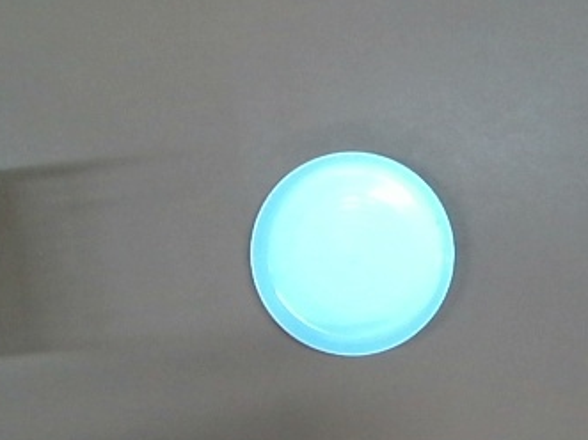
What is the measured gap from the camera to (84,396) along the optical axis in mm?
663

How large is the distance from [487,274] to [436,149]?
124mm

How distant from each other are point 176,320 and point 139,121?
184mm

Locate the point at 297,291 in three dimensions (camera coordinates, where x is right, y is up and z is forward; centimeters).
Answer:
(0.4, -6.7, 63.9)

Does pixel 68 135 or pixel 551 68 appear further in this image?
pixel 68 135

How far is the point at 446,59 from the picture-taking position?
624 mm

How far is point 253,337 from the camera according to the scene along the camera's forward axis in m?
0.65

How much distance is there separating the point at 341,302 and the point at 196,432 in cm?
18.7

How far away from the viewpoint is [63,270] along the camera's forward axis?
26.17 inches

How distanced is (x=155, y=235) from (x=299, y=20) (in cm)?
23.4

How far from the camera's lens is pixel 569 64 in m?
0.61

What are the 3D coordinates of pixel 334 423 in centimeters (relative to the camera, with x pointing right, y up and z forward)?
(3.8, -19.2, 63.6)

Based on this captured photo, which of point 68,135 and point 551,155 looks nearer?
point 551,155

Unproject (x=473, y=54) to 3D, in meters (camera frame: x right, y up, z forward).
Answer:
(0.162, 0.149, 0.621)

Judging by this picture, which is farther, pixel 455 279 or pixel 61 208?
pixel 61 208

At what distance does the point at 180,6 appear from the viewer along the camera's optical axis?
2.136 ft

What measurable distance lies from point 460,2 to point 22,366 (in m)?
0.53

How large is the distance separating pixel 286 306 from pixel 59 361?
22.2 centimetres

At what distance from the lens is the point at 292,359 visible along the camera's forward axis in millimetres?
641

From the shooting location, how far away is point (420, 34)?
0.63m

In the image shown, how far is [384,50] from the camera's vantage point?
63.0 cm
